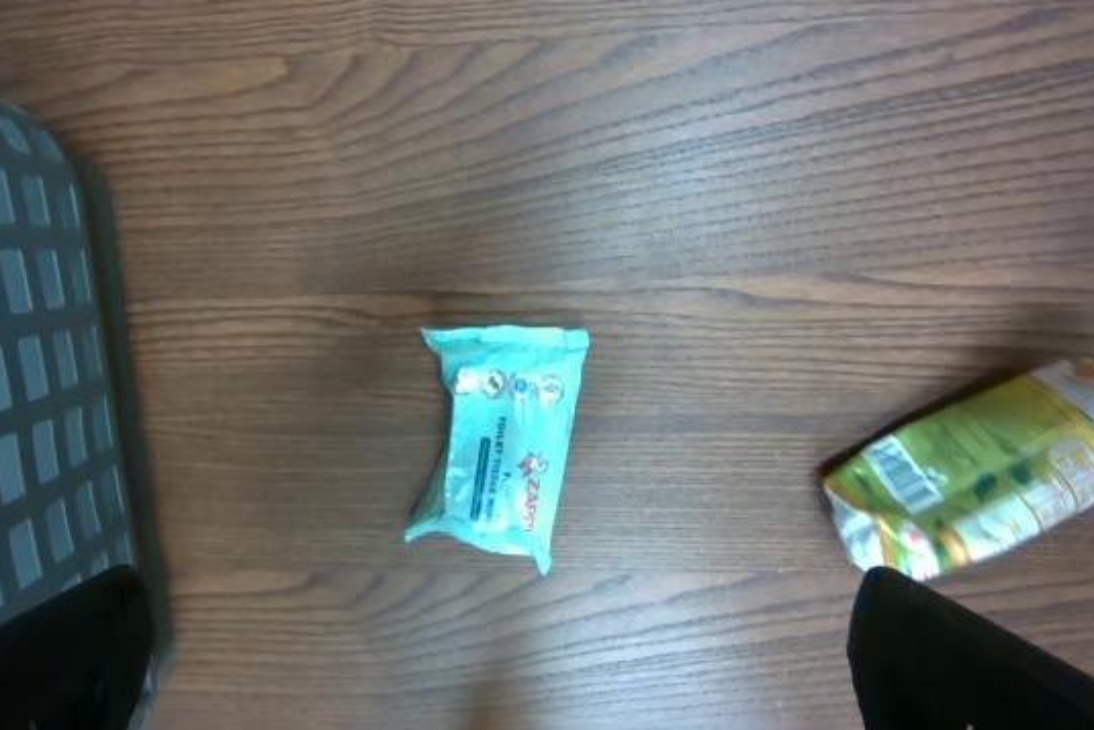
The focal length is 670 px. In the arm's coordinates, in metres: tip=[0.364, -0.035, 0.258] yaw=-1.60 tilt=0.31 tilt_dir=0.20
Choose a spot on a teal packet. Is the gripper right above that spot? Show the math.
Teal packet: at (512, 367)
Spot straight below the gripper: (524, 359)
Error right in the picture ≈ -0.006 m
Error up in the picture ≈ -0.004 m
Picture right, in the arm's axes = (cos(yaw), sin(yaw)) = (cos(-1.60), sin(-1.60)) = (-0.029, -1.000)
Picture up, in the arm's axes = (-sin(yaw), cos(yaw)) = (1.000, -0.029)
Move = error right × picture right + error up × picture up = -0.006 × (-0.029, -1.000) + (-0.004) × (1.000, -0.029) = (-0.004, 0.006) m
Target = tip + move = (0.364, -0.035) + (-0.004, 0.006) = (0.360, -0.029) m
Distance to move = √((-0.004)² + 0.006²) = 0.007 m
Lined up (within 0.02 m)? 0.007 < 0.02, so yes
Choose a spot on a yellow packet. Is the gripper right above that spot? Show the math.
Yellow packet: at (1015, 459)
Spot straight below the gripper: (524, 359)
Error right in the picture ≈ 0.232 m
Error up in the picture ≈ -0.038 m
Picture right, in the arm's axes = (cos(yaw), sin(yaw)) = (cos(-1.60), sin(-1.60)) = (-0.029, -1.000)
Picture up, in the arm's axes = (-sin(yaw), cos(yaw)) = (1.000, -0.029)
Move = error right × picture right + error up × picture up = 0.232 × (-0.029, -1.000) + (-0.038) × (1.000, -0.029) = (-0.045, -0.231) m
Target = tip + move = (0.364, -0.035) + (-0.045, -0.231) = (0.319, -0.266) m
Distance to move = √((-0.045)² + (-0.231)²) = 0.235 m
Lined up (within 0.02 m)? 0.235 ≥ 0.02, so no
